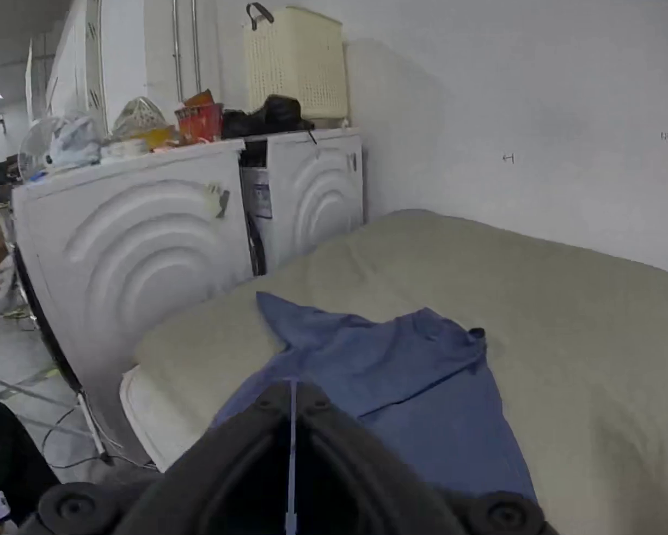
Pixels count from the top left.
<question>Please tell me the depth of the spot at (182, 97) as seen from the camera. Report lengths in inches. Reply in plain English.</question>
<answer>It's roughly 51.4 inches from the lens.</answer>
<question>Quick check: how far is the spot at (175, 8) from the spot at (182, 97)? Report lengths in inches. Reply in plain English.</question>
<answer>My estimate is 20.6 inches.</answer>
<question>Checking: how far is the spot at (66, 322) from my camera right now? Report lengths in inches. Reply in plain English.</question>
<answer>About 17.7 inches.</answer>
